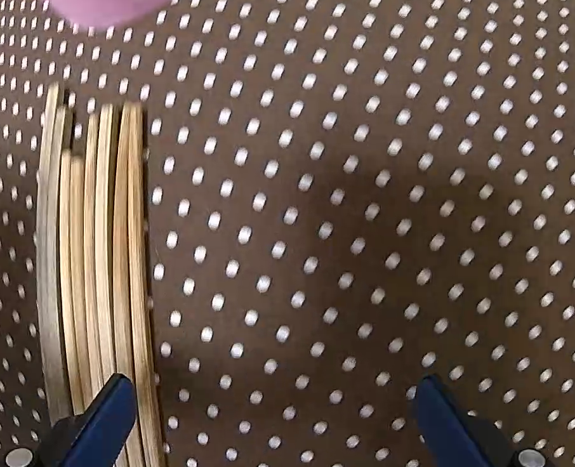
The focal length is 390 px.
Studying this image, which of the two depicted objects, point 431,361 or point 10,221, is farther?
point 10,221

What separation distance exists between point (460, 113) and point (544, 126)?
0.110ft

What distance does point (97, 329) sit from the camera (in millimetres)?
121

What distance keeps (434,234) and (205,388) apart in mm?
87

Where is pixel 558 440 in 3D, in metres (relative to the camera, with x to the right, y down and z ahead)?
(0.096, 0.069, 0.098)

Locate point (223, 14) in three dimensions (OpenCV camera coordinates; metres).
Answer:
(-0.024, -0.086, 0.134)

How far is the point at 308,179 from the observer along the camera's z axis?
4.77 inches

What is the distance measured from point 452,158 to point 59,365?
155 millimetres

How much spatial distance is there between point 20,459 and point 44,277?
0.082 meters

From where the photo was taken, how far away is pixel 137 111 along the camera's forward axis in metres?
0.129

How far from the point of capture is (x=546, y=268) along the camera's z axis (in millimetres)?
108

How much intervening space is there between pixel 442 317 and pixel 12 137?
7.32 inches

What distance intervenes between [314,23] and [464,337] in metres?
0.118

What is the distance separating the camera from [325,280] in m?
0.116

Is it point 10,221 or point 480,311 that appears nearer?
point 480,311

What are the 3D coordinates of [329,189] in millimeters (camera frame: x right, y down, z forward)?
(13, -14, 120)

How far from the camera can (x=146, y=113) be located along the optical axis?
132 millimetres

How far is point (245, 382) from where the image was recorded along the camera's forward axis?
0.376 ft

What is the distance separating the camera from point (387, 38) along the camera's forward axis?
0.125 meters

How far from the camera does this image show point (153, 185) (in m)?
0.127
